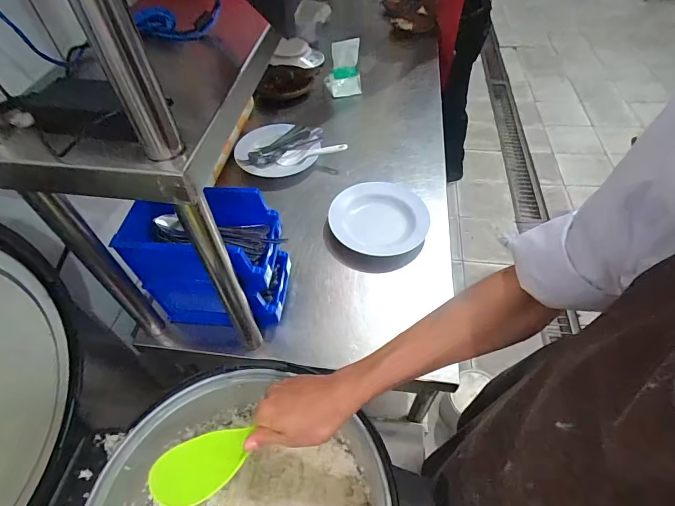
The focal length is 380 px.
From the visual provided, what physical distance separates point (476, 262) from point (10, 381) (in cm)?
177.9

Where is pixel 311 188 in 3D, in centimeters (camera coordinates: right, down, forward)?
(-6.8, -16.6, 98.6)

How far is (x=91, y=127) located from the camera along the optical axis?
381mm

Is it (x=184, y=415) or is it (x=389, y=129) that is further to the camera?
(x=389, y=129)

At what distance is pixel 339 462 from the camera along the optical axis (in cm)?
57.5

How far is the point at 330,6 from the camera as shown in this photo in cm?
140.3

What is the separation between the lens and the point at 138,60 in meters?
0.308

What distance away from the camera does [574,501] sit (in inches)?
9.38

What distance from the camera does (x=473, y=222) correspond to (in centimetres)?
196.9

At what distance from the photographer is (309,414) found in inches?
15.76

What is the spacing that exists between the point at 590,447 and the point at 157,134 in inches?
16.18

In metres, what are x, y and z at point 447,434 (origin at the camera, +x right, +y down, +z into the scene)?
(0.400, 0.664, 1.386)

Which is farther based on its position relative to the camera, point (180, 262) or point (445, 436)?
point (445, 436)

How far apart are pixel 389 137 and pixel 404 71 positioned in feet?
1.598

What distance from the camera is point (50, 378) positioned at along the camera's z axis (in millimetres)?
391

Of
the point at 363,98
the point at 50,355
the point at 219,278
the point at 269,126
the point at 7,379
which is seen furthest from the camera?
the point at 363,98

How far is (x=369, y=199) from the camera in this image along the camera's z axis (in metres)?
0.888

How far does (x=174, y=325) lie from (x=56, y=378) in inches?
13.14

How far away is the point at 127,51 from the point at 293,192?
0.680 meters

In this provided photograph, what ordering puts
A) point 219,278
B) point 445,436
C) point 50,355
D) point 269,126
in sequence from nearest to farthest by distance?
point 50,355, point 219,278, point 269,126, point 445,436

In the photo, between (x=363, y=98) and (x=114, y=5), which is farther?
(x=363, y=98)

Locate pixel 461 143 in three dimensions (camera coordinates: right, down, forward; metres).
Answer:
(0.660, -0.582, 2.026)

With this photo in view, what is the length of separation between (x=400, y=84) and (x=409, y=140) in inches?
11.46
